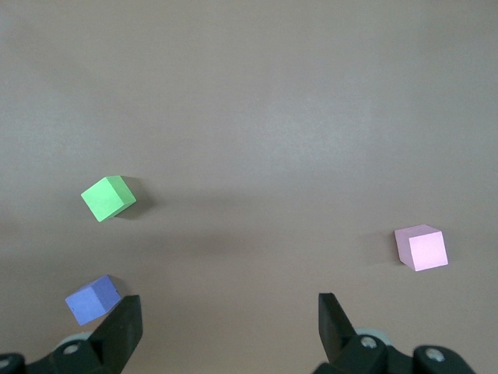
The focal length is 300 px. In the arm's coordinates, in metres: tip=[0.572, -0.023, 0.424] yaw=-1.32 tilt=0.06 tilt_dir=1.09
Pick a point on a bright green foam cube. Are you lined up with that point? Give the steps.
Bright green foam cube: at (110, 196)
Going straight down, the gripper lands at: (253, 202)
Gap right in the picture ≈ -0.252 m
Gap up in the picture ≈ 0.020 m
Picture right, in the arm's axes = (cos(yaw), sin(yaw)) = (cos(-1.32), sin(-1.32)) = (0.248, -0.969)
Picture up, in the arm's axes = (-sin(yaw), cos(yaw)) = (0.969, 0.248)
Move = gap right × picture right + gap up × picture up = -0.252 × (0.248, -0.969) + 0.020 × (0.969, 0.248) = (-0.043, 0.249) m
New position = tip + move = (0.572, -0.023) + (-0.043, 0.249) = (0.529, 0.226) m
Length of the move = √((-0.043)² + 0.249²) = 0.253 m
Lined up (within 0.02 m)? 0.253 ≥ 0.02, so no
